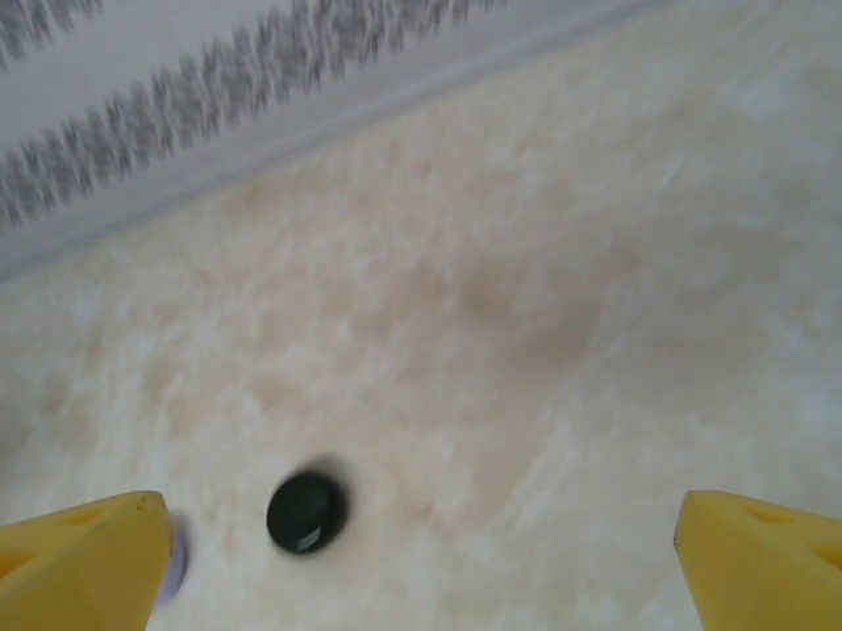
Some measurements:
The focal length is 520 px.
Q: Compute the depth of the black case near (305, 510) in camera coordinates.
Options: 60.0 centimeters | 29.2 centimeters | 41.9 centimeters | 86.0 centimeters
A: 29.2 centimeters
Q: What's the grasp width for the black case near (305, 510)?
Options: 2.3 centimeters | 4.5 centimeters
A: 4.5 centimeters
